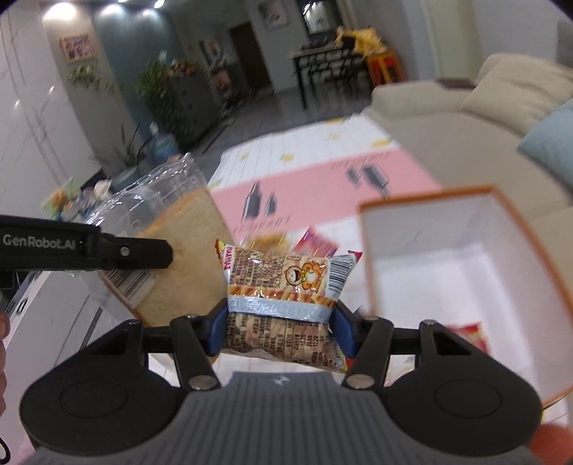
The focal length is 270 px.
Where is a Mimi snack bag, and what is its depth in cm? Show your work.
Location: (281, 300)
Edges: (279, 360), (288, 255)
Size in the image = sqrt((288 - 279)^2 + (360 - 255)^2) = 105 px
Actual size: about 4.9 cm
Distance = focal length * actual size / size in the image = 270 * 4.9 / 105 = 12.6 cm
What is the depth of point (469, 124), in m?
0.698
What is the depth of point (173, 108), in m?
2.629
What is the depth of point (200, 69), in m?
3.338
